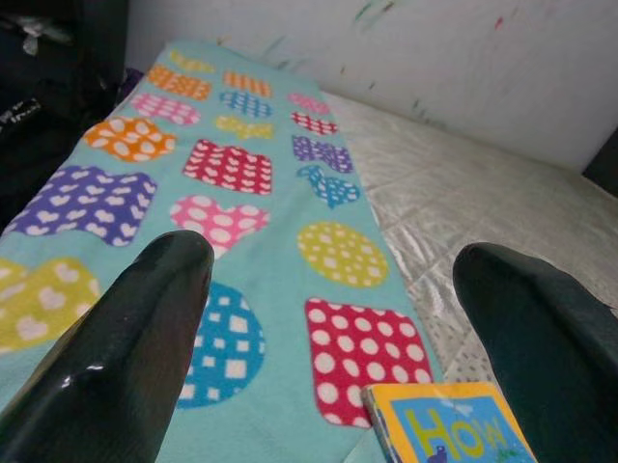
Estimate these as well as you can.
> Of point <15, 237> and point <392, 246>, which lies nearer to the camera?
point <15, 237>
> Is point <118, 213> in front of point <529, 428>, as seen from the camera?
Nope
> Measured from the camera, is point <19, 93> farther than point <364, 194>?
Yep
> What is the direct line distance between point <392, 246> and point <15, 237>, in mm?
That's roughly 464mm.
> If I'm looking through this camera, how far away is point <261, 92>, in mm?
About 998mm.
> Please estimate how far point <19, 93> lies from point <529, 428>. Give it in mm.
Around 1157mm.
